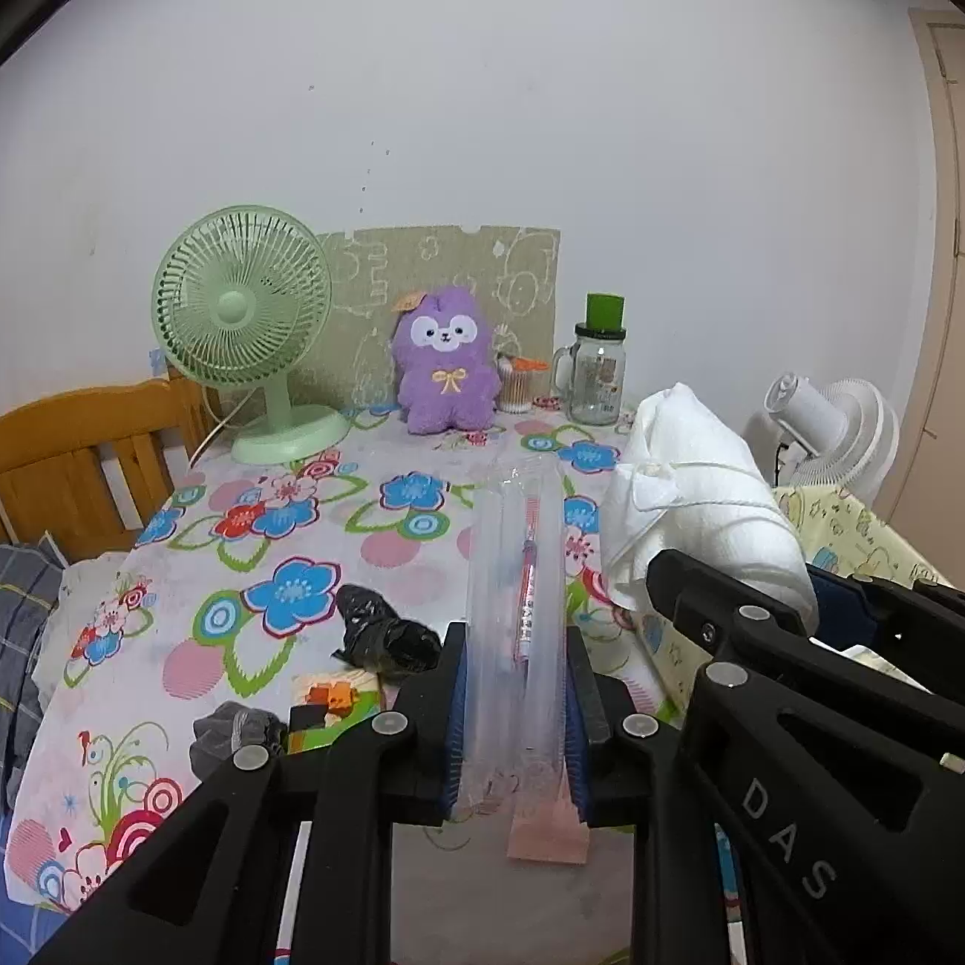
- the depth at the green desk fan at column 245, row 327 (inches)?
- 15.5 in.
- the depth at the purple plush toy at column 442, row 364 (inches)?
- 22.4 in.
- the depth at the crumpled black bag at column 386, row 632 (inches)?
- 9.1 in.
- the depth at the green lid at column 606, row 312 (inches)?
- 22.0 in.
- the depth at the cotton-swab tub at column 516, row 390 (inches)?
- 25.7 in.
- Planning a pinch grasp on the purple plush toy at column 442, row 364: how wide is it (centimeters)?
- 13.4 cm.
